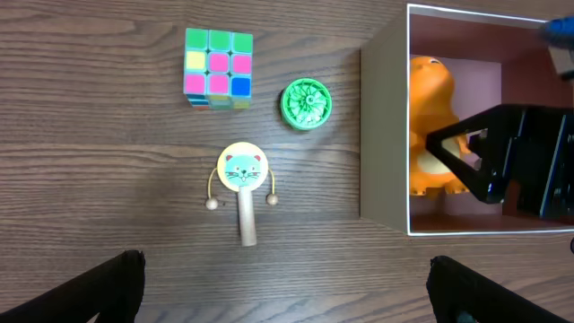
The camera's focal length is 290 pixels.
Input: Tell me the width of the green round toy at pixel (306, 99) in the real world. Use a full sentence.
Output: In reality, the green round toy at pixel (306, 99) is 5.2cm wide.
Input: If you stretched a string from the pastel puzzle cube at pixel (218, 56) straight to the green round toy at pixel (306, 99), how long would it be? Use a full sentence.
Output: The green round toy at pixel (306, 99) lies at a distance from the pastel puzzle cube at pixel (218, 56) of about 9.5cm.
